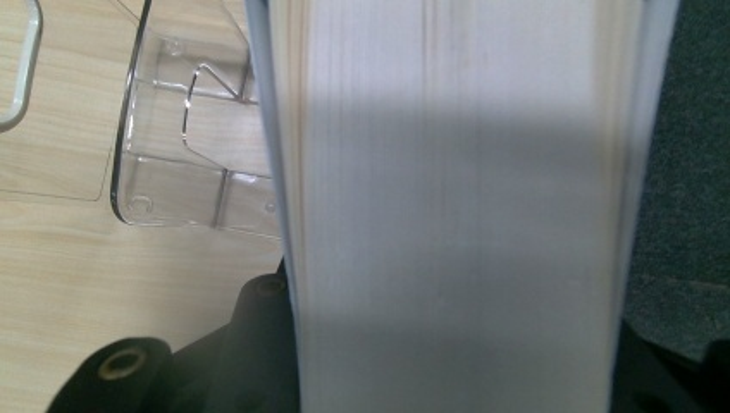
Measured from the camera, point (19, 382) is 27.8 cm away.
Measured from the camera, point (142, 238) is 28.4 cm away.
Measured from the camera, point (209, 98) is 29.0 cm away.
Measured from the camera, point (157, 184) is 28.6 cm away.
Measured from the camera, point (660, 327) is 93.2 cm away.
Measured from the camera, point (55, 133) is 28.9 cm away.
The z-distance from the camera to point (81, 241) is 28.4 cm.
